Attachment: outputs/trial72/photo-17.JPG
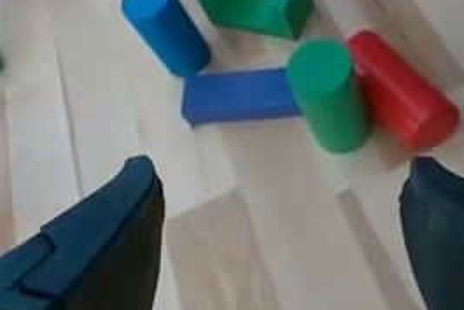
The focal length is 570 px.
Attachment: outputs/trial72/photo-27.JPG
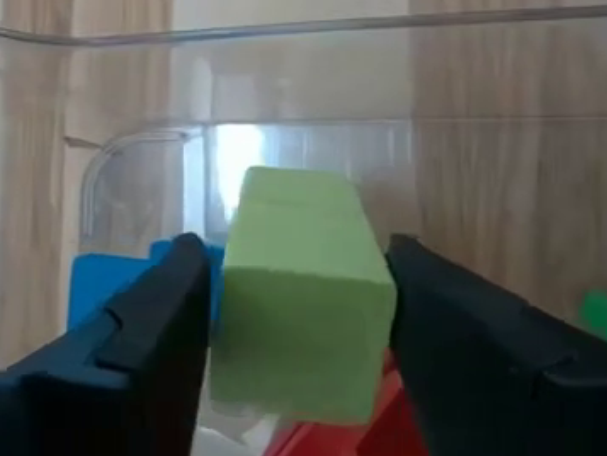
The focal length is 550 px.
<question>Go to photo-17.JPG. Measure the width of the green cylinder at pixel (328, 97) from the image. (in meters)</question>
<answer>0.026 metres</answer>
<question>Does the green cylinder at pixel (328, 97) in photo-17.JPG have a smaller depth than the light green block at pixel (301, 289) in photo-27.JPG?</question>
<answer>no</answer>
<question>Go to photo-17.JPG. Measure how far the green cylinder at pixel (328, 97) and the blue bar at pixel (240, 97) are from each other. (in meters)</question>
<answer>0.075 metres</answer>
